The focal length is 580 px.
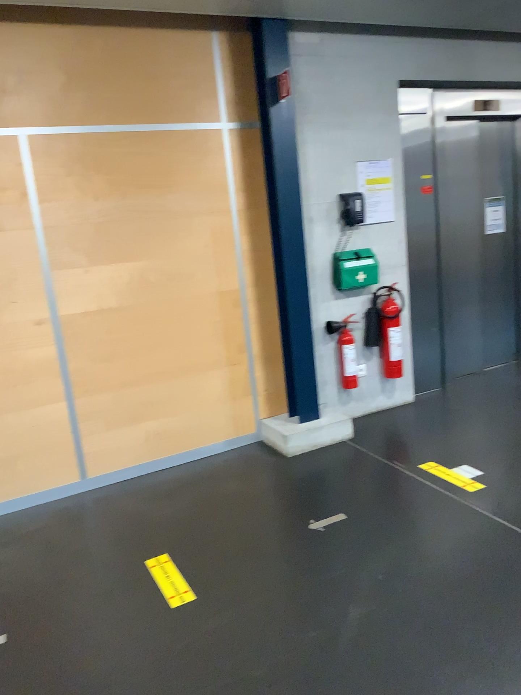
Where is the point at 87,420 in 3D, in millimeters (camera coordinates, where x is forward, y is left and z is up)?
(3432, 1027, -482)

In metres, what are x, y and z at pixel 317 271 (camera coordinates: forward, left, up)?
(3.85, -0.39, 0.46)

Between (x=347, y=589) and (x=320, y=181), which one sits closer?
(x=347, y=589)

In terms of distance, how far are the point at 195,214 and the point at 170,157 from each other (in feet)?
1.18

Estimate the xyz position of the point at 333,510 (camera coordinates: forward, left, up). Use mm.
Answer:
(2902, -375, -858)

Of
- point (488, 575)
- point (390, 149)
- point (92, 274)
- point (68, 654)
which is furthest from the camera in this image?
point (390, 149)

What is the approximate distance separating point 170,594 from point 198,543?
1.30 ft

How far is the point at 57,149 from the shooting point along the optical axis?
3.15 meters

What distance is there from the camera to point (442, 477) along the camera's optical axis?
10.2ft

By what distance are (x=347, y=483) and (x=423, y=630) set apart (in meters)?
1.19

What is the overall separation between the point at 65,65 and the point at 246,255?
4.86 feet

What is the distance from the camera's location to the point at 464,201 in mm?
4645

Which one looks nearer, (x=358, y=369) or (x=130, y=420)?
(x=130, y=420)

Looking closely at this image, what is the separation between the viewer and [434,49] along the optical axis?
405 centimetres

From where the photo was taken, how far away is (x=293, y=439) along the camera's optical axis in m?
3.69

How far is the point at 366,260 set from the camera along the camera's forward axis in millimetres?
3965

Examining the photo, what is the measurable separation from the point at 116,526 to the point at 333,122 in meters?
2.85

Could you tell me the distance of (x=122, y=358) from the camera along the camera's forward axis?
11.4 ft

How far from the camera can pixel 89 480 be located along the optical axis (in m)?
3.48

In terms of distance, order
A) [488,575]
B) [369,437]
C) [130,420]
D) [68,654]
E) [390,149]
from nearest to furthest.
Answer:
[68,654] → [488,575] → [130,420] → [369,437] → [390,149]

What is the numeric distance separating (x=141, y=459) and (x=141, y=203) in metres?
1.57

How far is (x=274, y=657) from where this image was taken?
1976 mm

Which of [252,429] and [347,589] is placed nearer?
[347,589]
